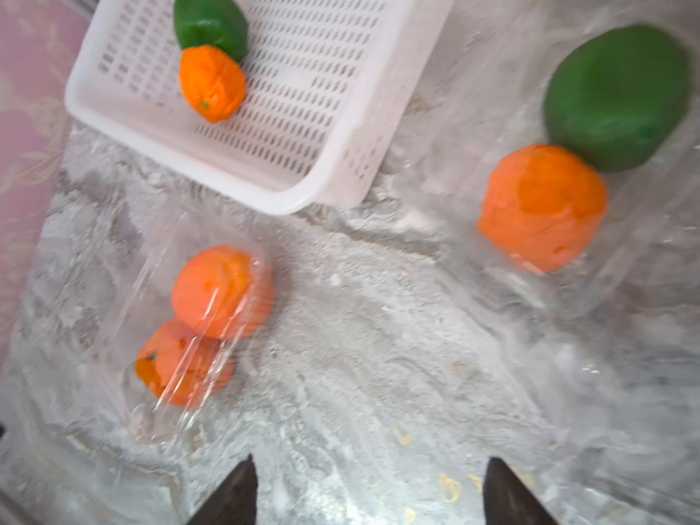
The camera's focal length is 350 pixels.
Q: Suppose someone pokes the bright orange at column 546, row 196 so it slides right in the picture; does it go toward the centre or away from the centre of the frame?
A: away from the centre
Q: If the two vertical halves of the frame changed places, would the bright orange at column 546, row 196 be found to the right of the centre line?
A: no
